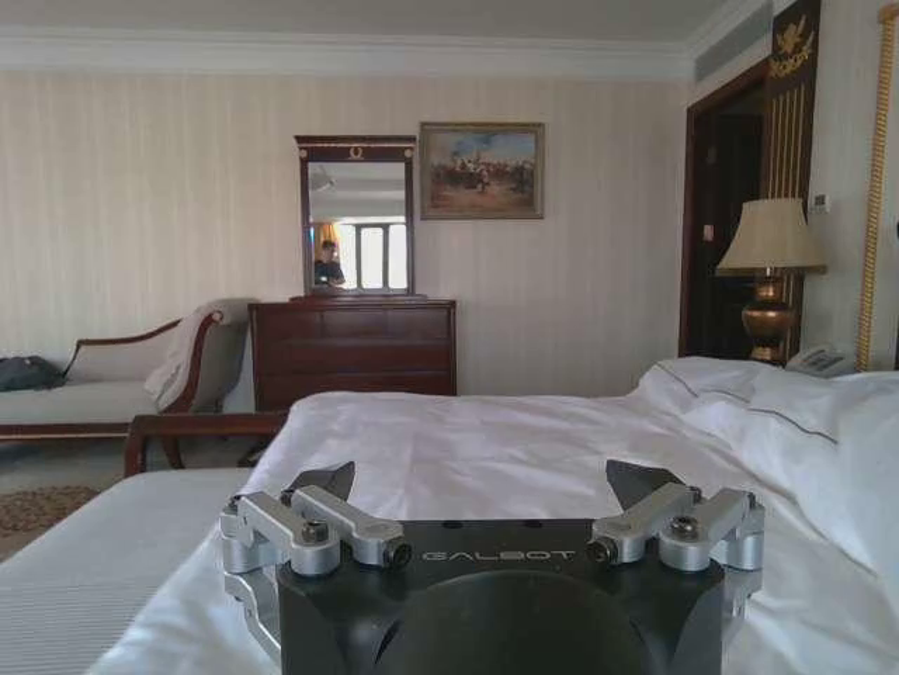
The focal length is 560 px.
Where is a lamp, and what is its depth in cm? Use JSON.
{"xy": [773, 246], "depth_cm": 231.4}
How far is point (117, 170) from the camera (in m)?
3.380
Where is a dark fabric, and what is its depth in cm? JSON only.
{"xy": [20, 371], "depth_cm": 311.6}
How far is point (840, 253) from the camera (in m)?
2.318
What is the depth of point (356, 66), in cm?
342.6
